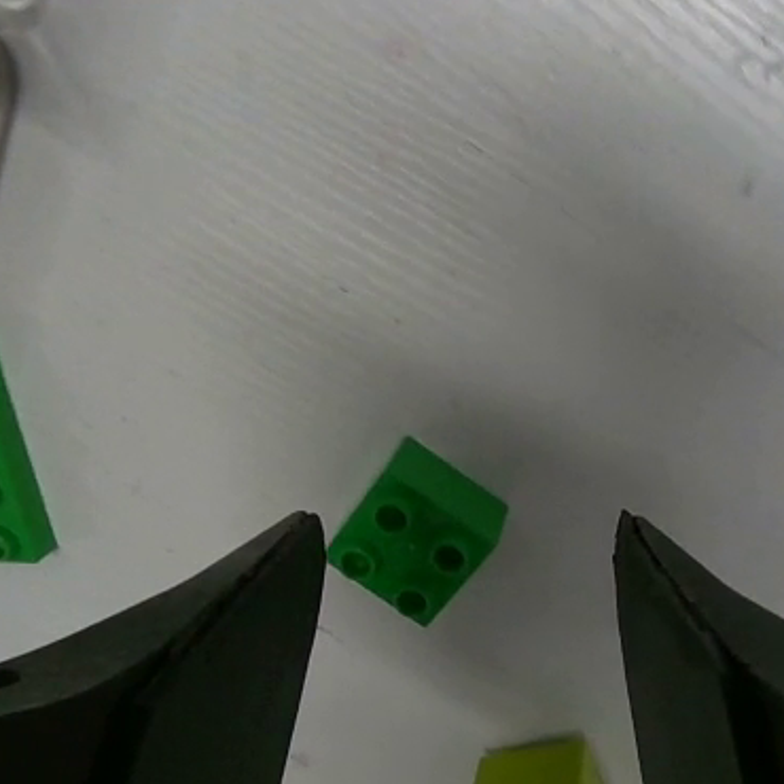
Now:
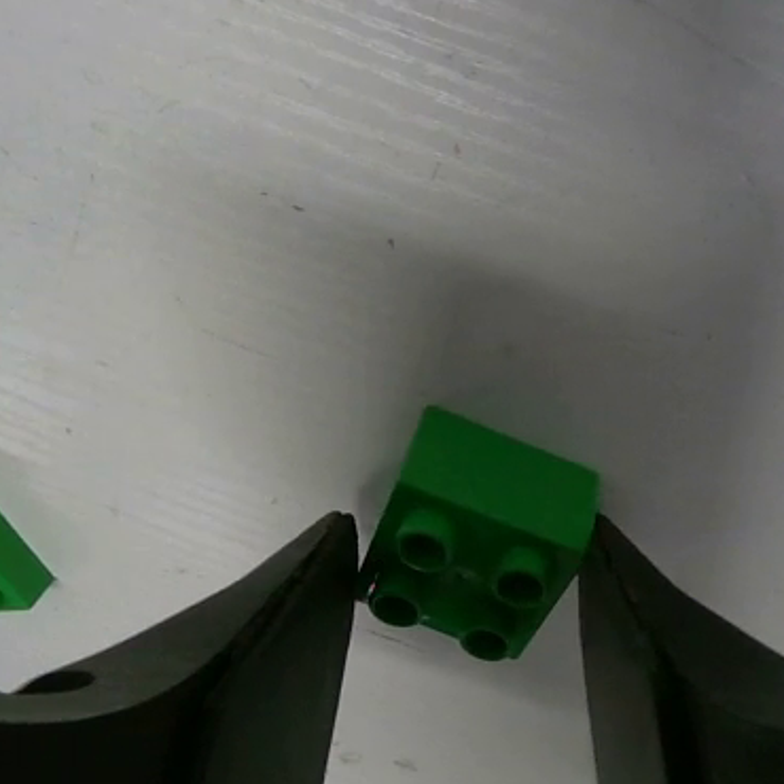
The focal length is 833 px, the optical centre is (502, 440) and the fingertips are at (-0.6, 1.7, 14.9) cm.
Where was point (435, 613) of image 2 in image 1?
[384, 572]
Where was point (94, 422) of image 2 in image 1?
[146, 417]
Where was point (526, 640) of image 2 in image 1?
[442, 604]
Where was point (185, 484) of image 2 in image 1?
[199, 473]
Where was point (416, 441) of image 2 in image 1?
[395, 454]
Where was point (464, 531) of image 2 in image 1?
[418, 515]
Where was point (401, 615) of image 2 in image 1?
[359, 571]
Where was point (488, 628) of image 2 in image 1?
[417, 589]
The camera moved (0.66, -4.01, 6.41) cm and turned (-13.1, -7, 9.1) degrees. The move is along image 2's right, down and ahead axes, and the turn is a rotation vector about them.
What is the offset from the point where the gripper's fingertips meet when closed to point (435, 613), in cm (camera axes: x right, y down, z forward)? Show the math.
Match in image 1: (384, 572)
Lens distortion: small
Without the rotation = (384, 572) rotated by (13.1, 7, -9.1) degrees = (494, 389)
Parallax in y = 389 - 613 = -224 px
Pixels from centre = 389 - 440 = -51 px
Depth = (focal length * move down - pixels from centre * move ahead) / parallax = (833 * (-4.01) - (-51) * 6.41) / (-224) = (-3340.33 - (-326.91)) / (-224) = -3013.42 / (-224) = 13.5 cm
Right of the camera = (x - centre x) * depth / focal length = (435 - 502) * 13.5 / 833 = -1.1 cm
Down from the camera = (y - centre y) * depth / focal length = (613 - 440) * 13.5 / 833 = 2.8 cm
From the fingertips = (right, down, depth) - fingertips = (-1.1, 2.8, 13.5) - (-0.6, 1.7, 14.9) = (-0.5, 1.1, -1.4) cm
Is that point where the fingertips would close? yes
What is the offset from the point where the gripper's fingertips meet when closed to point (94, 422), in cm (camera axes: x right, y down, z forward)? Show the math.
Match in image 1: (146, 417)
Lens distortion: small
Without the rotation = (146, 417) rotated by (13.1, 7, -9.1) degrees = (240, 276)
Parallax in x = 240 - 94 = 146 px
Pixels from centre = 240 - 502 = -262 px
Depth = (focal length * move right - pixels from centre * move ahead) / parallax = (833 * 0.66 - (-262) * 6.41) / 146 = (549.78 - (-1679.42)) / 146 = 2229.2 / 146 = 15.3 cm
Right of the camera = (x - centre x) * depth / focal length = (94 - 502) * 15.3 / 833 = -7.5 cm
Down from the camera = (y - centre y) * depth / focal length = (422 - 440) * 15.3 / 833 = -0.3 cm
From the fingertips = (right, down, depth) - fingertips = (-7.5, -0.3, 15.3) - (-0.6, 1.7, 14.9) = (-6.9, -2.0, 0.4) cm
Is that point where the fingertips would close? no
